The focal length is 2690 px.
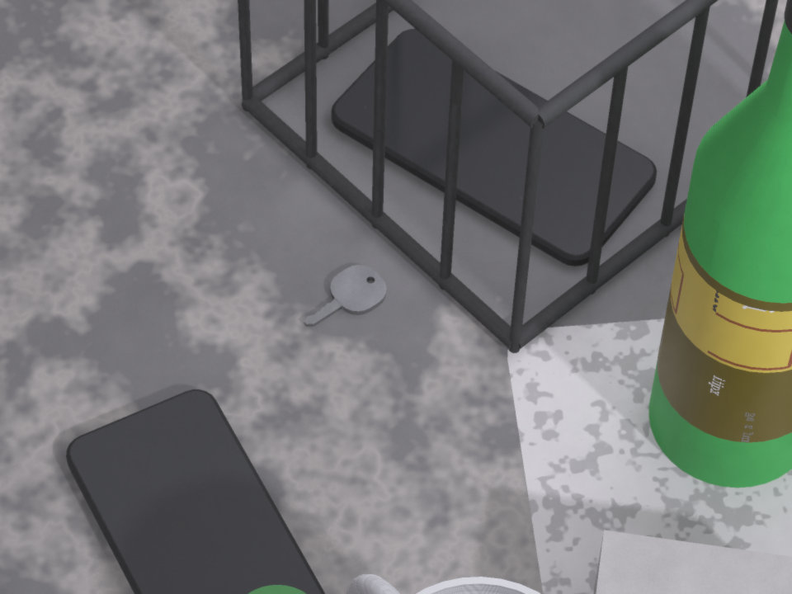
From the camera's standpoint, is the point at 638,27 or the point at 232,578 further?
the point at 638,27

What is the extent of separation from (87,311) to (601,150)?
263mm

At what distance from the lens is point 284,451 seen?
4.018ft

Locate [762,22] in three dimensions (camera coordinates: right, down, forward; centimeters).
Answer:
(16.6, -12.4, 121.8)

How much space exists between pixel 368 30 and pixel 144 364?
0.745 feet

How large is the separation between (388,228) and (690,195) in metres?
0.226

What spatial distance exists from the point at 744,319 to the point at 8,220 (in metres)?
0.382

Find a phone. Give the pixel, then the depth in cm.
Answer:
(494, 150), 131.3 cm

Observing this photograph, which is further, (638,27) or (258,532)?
(638,27)

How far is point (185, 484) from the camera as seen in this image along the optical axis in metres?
1.204

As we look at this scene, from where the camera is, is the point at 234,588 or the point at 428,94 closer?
the point at 234,588

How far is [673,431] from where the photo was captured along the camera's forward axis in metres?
1.207

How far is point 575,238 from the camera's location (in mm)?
1284

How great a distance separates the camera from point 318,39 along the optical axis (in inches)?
52.90

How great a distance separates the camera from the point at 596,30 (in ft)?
4.488

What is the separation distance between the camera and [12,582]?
118.4 cm

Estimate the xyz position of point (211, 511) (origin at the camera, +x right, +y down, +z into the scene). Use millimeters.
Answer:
(-82, 95, 1197)

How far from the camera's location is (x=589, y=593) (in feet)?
3.893
